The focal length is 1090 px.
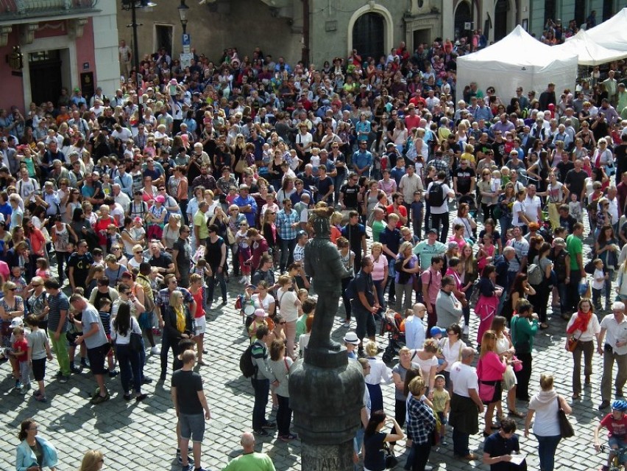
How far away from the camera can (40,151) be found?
20.9 m

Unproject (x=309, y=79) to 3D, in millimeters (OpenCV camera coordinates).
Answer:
(-113, -4360, 30422)

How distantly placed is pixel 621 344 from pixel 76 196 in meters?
9.01

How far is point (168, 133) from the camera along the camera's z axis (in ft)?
79.6

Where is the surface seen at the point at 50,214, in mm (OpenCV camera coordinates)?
(-4365, -354, 18062)

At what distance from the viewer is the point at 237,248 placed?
55.6 feet

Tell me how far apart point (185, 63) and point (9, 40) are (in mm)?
4386

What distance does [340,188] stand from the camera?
20047mm

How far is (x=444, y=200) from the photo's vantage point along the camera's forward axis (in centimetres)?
1831

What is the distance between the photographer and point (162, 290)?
47.0 feet

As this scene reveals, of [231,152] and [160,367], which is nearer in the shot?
[160,367]

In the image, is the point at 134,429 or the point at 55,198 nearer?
the point at 134,429

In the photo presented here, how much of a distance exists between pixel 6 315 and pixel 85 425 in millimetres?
2110

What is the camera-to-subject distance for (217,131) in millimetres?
22922

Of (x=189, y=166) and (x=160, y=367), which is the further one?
(x=189, y=166)

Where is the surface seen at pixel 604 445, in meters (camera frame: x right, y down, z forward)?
(3.00, 2.16, 11.23)

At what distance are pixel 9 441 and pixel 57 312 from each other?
1.93 m

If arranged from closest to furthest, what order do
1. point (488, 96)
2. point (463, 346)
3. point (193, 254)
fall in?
point (463, 346) < point (193, 254) < point (488, 96)

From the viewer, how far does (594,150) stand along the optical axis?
22.5 m

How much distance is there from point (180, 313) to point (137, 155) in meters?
7.47

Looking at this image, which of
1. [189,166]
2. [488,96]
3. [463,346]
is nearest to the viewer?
[463,346]

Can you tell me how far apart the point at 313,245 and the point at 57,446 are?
7.73 metres

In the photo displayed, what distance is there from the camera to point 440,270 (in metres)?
14.6
